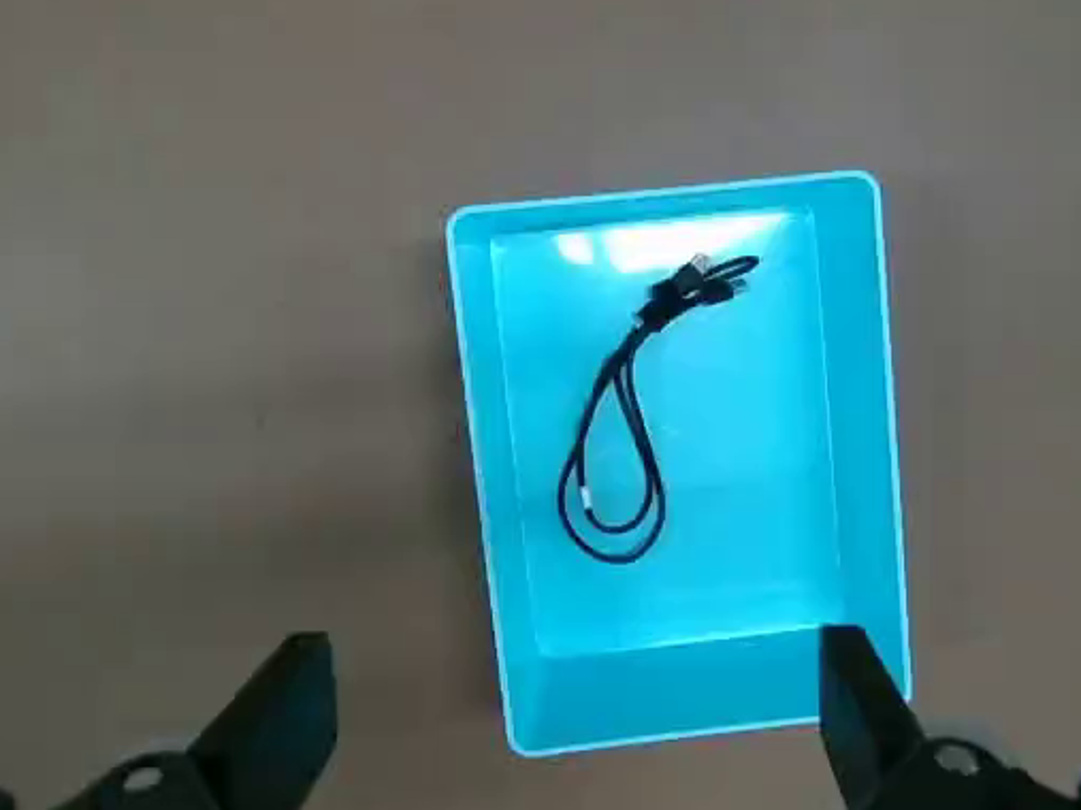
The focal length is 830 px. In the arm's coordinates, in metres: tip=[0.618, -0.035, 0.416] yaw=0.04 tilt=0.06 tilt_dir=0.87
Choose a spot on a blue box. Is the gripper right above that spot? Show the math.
Blue box: at (766, 389)
Where the gripper would land: (597, 380)
Offset right in the picture ~ 0.116 m
Offset up in the picture ~ -0.009 m
Picture right, in the arm's axes = (cos(yaw), sin(yaw)) = (cos(0.04), sin(0.04)) = (0.999, 0.040)
Picture up, in the arm's axes = (-sin(yaw), cos(yaw)) = (-0.040, 0.999)
Move = offset right * picture right + offset up * picture up = 0.116 * (0.999, 0.040) + (-0.009) * (-0.040, 0.999) = (0.116, -0.004) m
Target = tip + move = (0.618, -0.035) + (0.116, -0.004) = (0.734, -0.039) m
Length of the move = sqrt(0.116**2 + (-0.004)**2) = 0.116 m
Lined up (within 0.02 m)? 0.116 >= 0.02, so no
